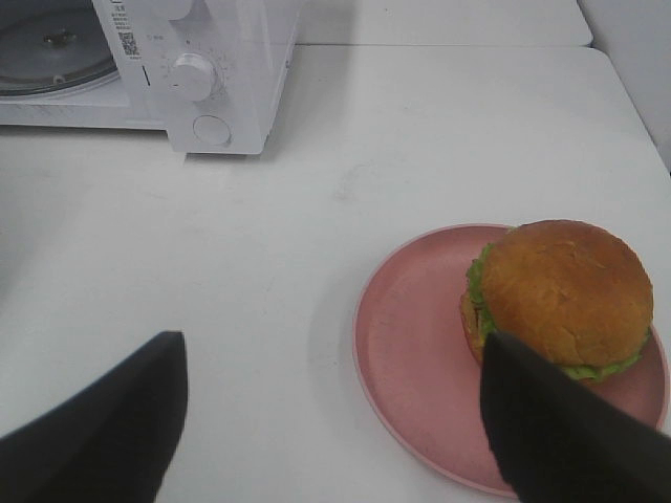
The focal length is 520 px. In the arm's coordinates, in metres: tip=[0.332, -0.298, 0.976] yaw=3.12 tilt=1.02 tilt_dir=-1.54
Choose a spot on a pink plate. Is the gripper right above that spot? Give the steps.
Pink plate: at (419, 367)
Where the gripper would land: below the image
Error right in the image ≈ 0.045 m
Error up in the image ≈ 0.102 m
Image right, in the arm's axes = (cos(yaw), sin(yaw)) = (cos(3.12), sin(3.12)) = (-1.000, 0.022)
Image up, in the arm's axes = (-sin(yaw), cos(yaw)) = (-0.022, -1.000)
Move = error right × image right + error up × image up = 0.045 × (-1.000, 0.022) + 0.102 × (-0.022, -1.000) = (-0.047, -0.101) m
Goal = tip + move = (0.332, -0.298) + (-0.047, -0.101) = (0.285, -0.399) m
Distance to move = √((-0.047)² + (-0.101)²) = 0.111 m
Lined up (within 0.02 m)? 0.111 ≥ 0.02, so no
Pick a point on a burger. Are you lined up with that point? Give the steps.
Burger: at (561, 294)
Where the gripper would land: below the image
Error right in the image ≈ 0.122 m
Error up in the image ≈ 0.107 m
Image right, in the arm's axes = (cos(yaw), sin(yaw)) = (cos(3.12), sin(3.12)) = (-1.000, 0.022)
Image up, in the arm's axes = (-sin(yaw), cos(yaw)) = (-0.022, -1.000)
Move = error right × image right + error up × image up = 0.122 × (-1.000, 0.022) + 0.107 × (-0.022, -1.000) = (-0.124, -0.104) m
Goal = tip + move = (0.332, -0.298) + (-0.124, -0.104) = (0.208, -0.402) m
Distance to move = √((-0.124)² + (-0.104)²) = 0.162 m
Lined up (within 0.02 m)? 0.162 ≥ 0.02, so no
